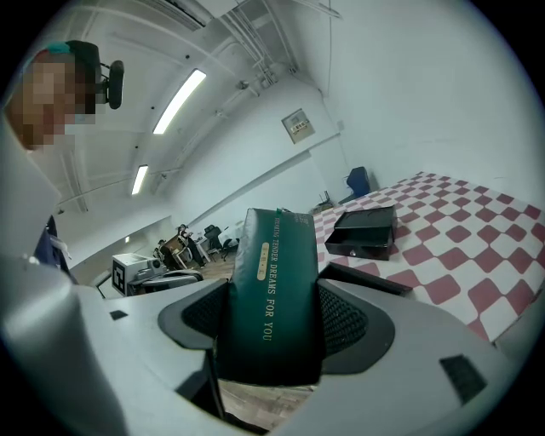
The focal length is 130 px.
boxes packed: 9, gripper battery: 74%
The container @ (x=362, y=232) to the surface at (x=209, y=178), how far? No need to be exact. 3.5 m
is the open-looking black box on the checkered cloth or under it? on
Is it more than 0.3 m from the camera to the container @ (x=362, y=232)? Answer yes or no. Yes
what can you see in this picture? a green box in a gripper, a black box on a checkered tablecloth, some chairs, ceiling lights, a framed thing on the wall and part of a person.
Find which of the surface at (x=381, y=239) and the surface at (x=278, y=317) lies farther from the camera. The surface at (x=381, y=239)
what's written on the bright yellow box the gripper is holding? it's dark green, not yellow; it says something like "dreams for you"
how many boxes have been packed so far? 9 boxes
